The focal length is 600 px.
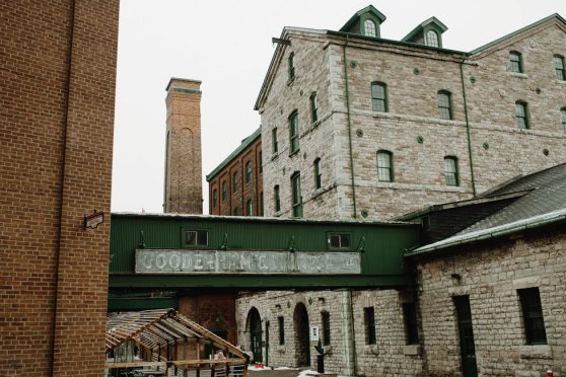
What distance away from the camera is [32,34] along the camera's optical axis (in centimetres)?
1030

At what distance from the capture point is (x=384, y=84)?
26.9 m

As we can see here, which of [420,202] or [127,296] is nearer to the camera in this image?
[420,202]

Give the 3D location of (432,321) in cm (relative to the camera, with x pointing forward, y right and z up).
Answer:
(1922, 482, -430)

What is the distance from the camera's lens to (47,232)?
965 cm

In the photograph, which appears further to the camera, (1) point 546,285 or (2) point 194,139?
(2) point 194,139

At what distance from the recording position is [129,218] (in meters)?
15.9

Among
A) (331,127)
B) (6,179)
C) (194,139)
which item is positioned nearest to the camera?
(6,179)

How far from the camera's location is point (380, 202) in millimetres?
25190

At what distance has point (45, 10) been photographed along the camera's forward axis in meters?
10.5

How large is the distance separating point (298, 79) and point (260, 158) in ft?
31.4

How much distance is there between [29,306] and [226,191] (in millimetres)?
35898

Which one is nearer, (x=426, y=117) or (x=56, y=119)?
(x=56, y=119)

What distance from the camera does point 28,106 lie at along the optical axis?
32.6ft

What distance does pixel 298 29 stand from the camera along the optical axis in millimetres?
28447

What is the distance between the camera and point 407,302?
67.5 ft

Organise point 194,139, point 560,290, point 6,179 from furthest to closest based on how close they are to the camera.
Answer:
point 194,139
point 560,290
point 6,179

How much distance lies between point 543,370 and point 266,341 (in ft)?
62.4

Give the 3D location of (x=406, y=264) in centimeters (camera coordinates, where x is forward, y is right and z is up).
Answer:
(2000, 414, -254)

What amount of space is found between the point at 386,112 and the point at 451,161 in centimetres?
381

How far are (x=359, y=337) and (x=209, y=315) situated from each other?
48.2 feet

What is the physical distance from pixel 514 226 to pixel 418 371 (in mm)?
6651

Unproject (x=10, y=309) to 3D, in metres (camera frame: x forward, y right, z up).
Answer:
(9.11, -4.13, -1.84)
